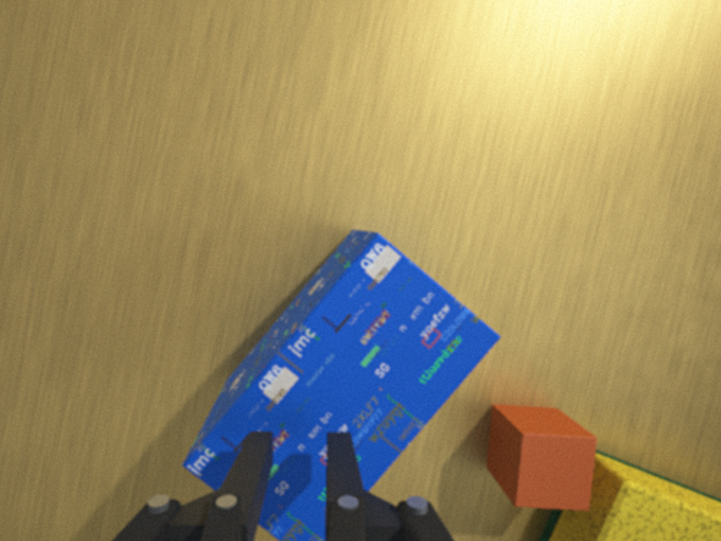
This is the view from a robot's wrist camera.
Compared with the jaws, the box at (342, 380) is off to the right.
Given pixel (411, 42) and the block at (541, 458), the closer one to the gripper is the block at (541, 458).
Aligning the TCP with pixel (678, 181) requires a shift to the right.
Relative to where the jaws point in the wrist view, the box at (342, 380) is 1.7 centimetres up.
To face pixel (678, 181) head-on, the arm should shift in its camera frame up.
